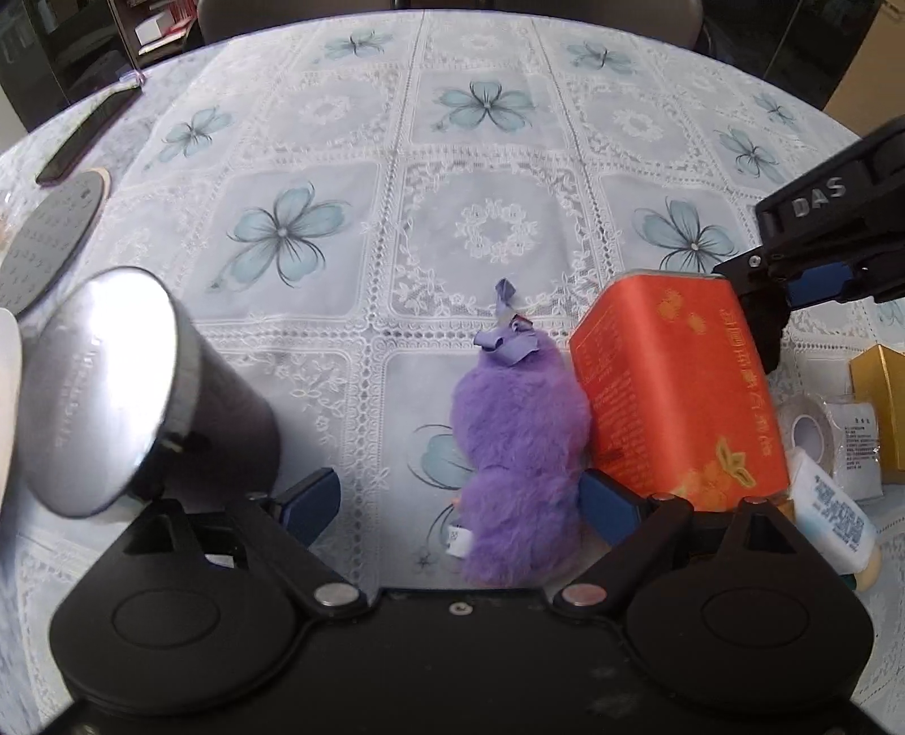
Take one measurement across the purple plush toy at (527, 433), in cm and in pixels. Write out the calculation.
Real size ≈ 5.2 cm
Edges: (452, 431), (589, 436)
Apparent size = √((589 - 452)² + (436 - 431)²) = 137 px
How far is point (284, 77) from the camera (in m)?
0.30
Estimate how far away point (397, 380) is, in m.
0.19
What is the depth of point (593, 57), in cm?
33.1
